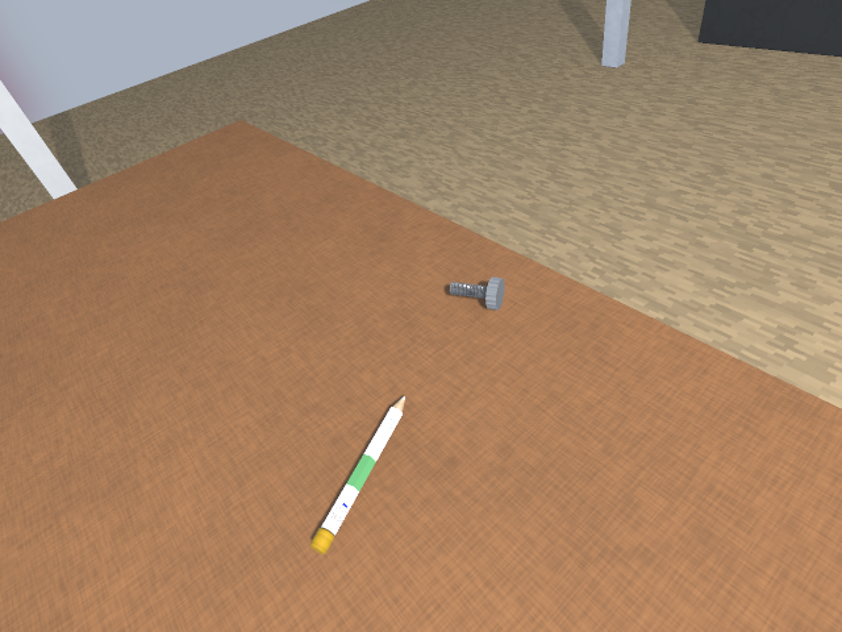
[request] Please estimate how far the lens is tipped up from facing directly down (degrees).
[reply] 48 degrees.
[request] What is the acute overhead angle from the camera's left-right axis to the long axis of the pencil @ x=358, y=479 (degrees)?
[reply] 65 degrees.
